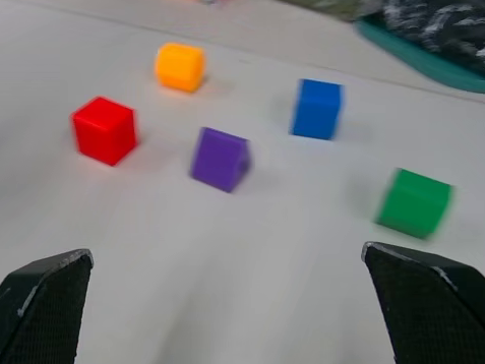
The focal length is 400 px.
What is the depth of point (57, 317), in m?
0.077
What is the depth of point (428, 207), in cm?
20.6
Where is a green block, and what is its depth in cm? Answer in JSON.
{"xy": [414, 201], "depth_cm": 20.8}
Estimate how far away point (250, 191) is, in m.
0.240
